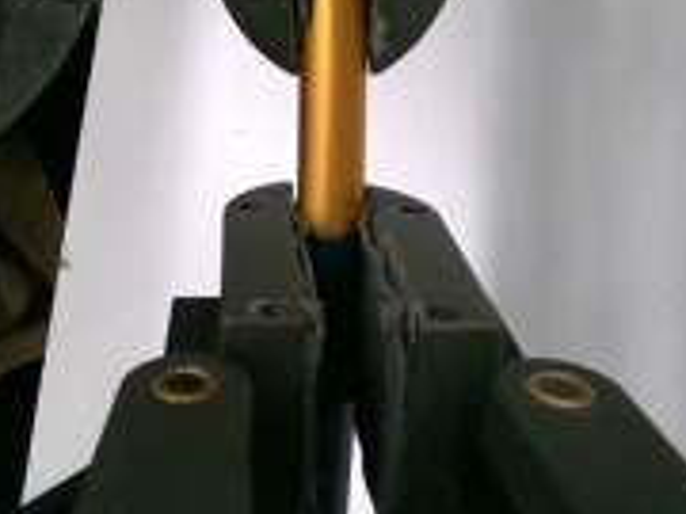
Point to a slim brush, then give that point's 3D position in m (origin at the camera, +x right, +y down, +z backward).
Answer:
(333, 93), at (-0.001, -0.018, -0.090)

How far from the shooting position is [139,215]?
0.709 ft

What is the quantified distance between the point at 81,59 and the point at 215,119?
108 mm

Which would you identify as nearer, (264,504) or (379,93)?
(264,504)

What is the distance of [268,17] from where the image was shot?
8.0 centimetres

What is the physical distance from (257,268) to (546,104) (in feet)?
0.505

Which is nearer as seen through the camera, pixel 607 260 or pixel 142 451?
pixel 142 451

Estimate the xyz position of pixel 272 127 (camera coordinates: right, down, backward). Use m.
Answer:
(-0.019, -0.035, -0.221)

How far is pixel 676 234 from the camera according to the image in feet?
0.692

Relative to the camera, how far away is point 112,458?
6.1 centimetres

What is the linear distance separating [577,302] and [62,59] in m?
0.198

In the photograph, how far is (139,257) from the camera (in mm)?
213

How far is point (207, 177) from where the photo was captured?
21.8cm

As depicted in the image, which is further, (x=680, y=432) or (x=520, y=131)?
(x=520, y=131)

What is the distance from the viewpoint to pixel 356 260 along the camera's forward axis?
0.096 meters

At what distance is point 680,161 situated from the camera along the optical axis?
0.708ft

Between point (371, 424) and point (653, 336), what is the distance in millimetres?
136

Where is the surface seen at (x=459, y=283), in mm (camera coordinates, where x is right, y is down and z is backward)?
(11, 2, -83)
